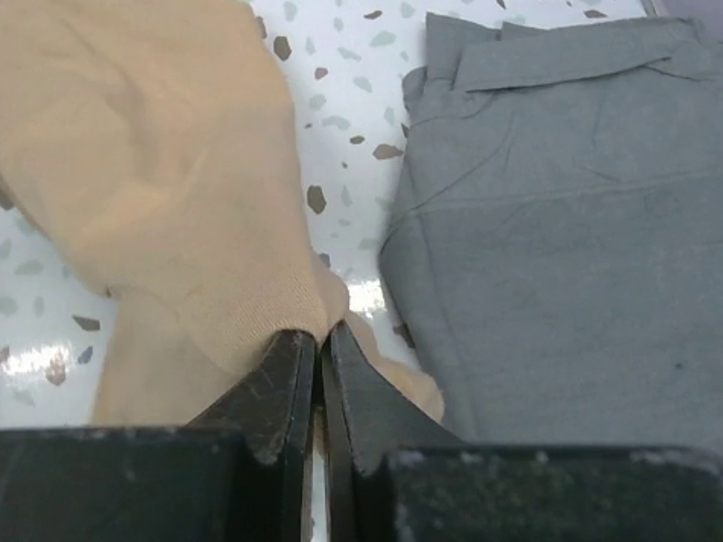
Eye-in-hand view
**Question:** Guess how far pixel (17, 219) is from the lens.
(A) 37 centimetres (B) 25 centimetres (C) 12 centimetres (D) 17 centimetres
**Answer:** (A)

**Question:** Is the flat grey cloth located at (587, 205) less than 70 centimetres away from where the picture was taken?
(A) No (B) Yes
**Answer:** (B)

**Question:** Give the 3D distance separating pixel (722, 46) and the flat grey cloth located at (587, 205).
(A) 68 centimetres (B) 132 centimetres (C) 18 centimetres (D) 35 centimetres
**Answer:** (C)

